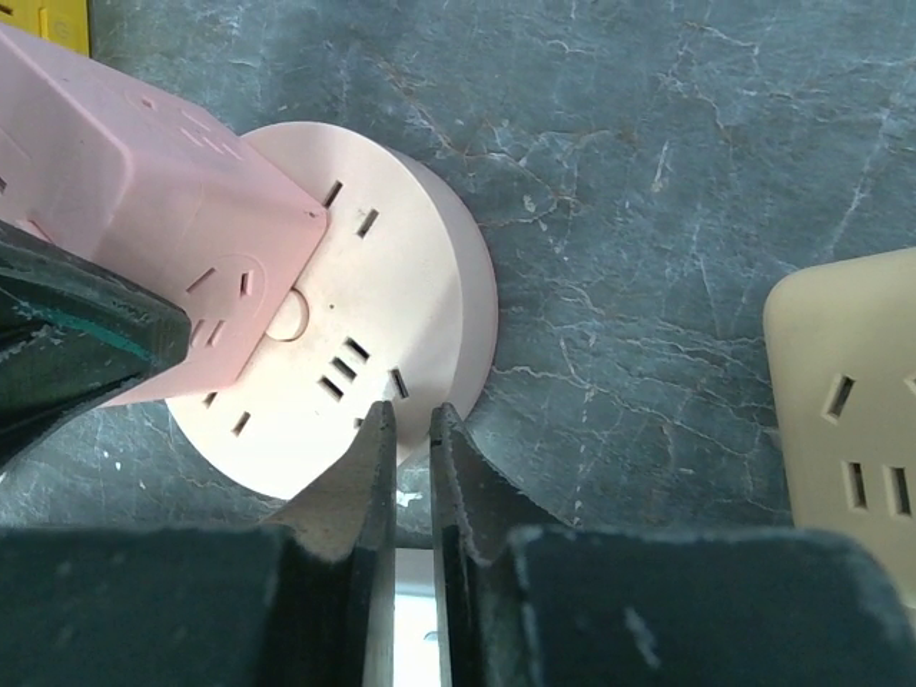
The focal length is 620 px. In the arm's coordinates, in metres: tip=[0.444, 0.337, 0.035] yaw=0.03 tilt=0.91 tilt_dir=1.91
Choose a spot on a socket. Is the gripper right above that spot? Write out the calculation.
Socket: pixel (896, 328)
Going straight down, the gripper lands at: (455, 400)
Offset right in the image ≈ 0.088 m
Offset up in the image ≈ 0.021 m
Image right, in the arm's axes = (cos(yaw), sin(yaw)) = (cos(0.03), sin(0.03)) = (1.000, 0.030)
Image up, in the arm's axes = (-sin(yaw), cos(yaw)) = (-0.030, 1.000)
Move = offset right × image right + offset up × image up = 0.088 × (1.000, 0.030) + 0.021 × (-0.030, 1.000) = (0.087, 0.024) m
Goal = tip + move = (0.444, 0.337) + (0.087, 0.024) = (0.531, 0.361) m
Distance to move = √(0.087² + 0.024²) = 0.090 m
Lined up (within 0.02 m)? 0.090 ≥ 0.02, so no
